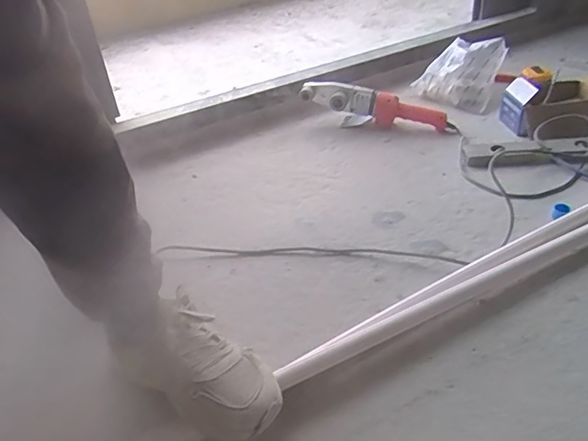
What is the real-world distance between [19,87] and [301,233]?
0.581 m

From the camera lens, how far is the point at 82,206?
0.468 meters

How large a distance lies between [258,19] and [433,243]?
1582 mm

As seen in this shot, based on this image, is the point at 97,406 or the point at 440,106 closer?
the point at 97,406

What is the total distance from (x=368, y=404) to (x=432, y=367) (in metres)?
0.105

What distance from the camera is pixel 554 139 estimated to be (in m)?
1.102

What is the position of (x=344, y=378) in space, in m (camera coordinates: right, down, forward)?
(0.066, 0.207, 0.682)

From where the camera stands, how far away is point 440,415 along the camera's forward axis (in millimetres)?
647

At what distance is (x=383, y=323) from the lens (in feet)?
2.457

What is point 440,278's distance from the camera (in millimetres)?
813

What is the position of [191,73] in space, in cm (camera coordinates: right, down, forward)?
(-33.8, -48.6, 170.0)

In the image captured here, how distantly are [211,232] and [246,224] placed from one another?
0.068m

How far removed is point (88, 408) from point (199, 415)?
16.9 centimetres

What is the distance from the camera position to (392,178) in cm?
106.0

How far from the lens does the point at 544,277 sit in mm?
827

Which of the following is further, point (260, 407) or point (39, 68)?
point (260, 407)

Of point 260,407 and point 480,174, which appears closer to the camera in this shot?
point 260,407

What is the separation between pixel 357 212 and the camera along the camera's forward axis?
0.972 m

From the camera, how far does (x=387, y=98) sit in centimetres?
120.3

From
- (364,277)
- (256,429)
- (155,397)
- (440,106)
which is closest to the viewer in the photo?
(256,429)

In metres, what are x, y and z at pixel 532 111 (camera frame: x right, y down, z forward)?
(0.523, -0.240, 1.162)

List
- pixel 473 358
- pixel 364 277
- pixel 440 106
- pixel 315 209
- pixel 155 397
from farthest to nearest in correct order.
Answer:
1. pixel 440 106
2. pixel 315 209
3. pixel 364 277
4. pixel 473 358
5. pixel 155 397

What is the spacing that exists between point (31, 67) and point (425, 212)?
0.727 metres
